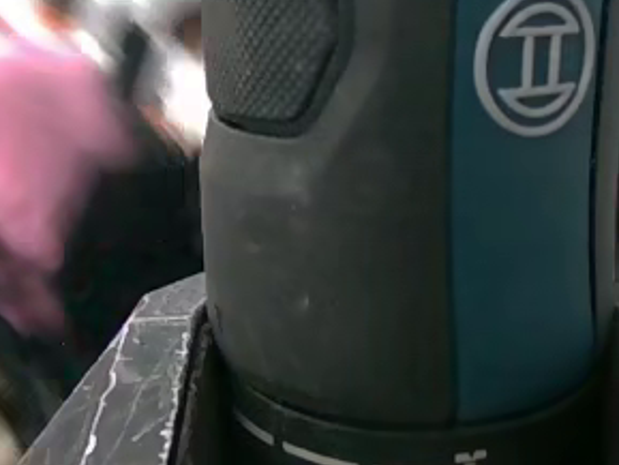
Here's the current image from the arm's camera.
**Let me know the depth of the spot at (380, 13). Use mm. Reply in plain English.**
The camera sees the spot at (380, 13) at a depth of 60 mm.

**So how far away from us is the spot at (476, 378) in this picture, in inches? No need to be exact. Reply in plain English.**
From where the picture was taken, the spot at (476, 378) is about 3 in away.

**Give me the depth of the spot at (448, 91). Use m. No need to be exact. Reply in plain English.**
Along the camera's viewing axis, the spot at (448, 91) is 0.06 m out.

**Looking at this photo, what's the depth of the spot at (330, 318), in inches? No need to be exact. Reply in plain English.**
Looking through the camera, the spot at (330, 318) is about 3 in away.

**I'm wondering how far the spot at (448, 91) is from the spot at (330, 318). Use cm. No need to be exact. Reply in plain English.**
The Euclidean distance from the spot at (330, 318) to the spot at (448, 91) measures 2 cm.

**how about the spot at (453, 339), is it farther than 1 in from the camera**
Yes

